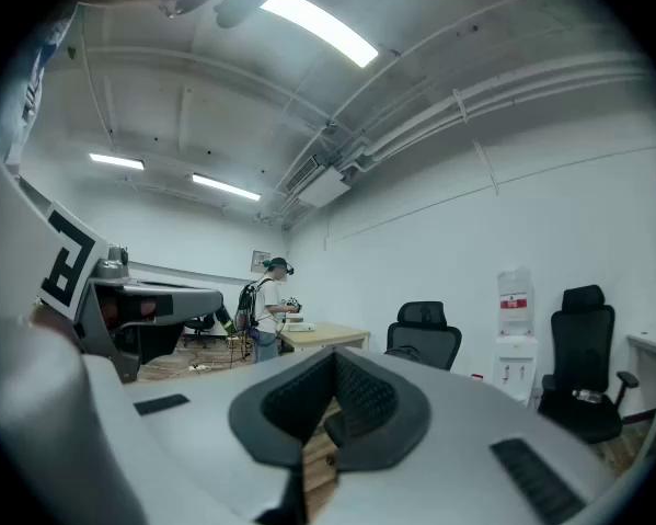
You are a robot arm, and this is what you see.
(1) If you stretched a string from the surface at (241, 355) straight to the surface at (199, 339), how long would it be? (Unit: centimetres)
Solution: About 118 centimetres apart.
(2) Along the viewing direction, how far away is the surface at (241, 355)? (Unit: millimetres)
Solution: Depth: 2472 millimetres.
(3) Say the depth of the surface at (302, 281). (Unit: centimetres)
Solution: Somewhere near 342 centimetres.
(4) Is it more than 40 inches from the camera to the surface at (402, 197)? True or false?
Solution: True
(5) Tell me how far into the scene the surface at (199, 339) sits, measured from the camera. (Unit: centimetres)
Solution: The surface at (199, 339) sits about 276 centimetres away.
